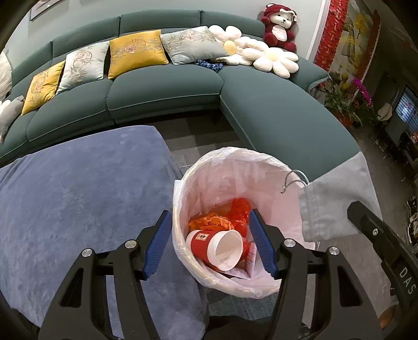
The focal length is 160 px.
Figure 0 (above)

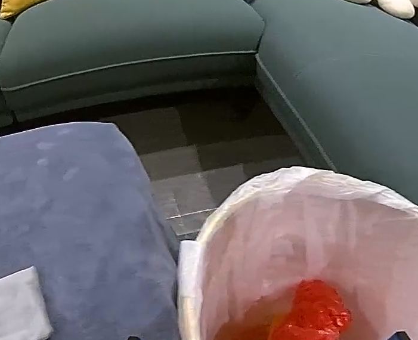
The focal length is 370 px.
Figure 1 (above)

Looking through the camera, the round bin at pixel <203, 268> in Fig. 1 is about twenty-three centimetres away.
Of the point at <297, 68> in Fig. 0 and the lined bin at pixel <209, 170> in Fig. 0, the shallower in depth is the lined bin at pixel <209, 170> in Fig. 0.
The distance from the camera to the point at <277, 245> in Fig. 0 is eight centimetres.
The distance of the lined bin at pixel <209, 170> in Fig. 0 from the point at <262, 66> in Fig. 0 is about one hundred eighteen centimetres.
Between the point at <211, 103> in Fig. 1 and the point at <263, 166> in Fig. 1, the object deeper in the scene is the point at <211, 103> in Fig. 1.
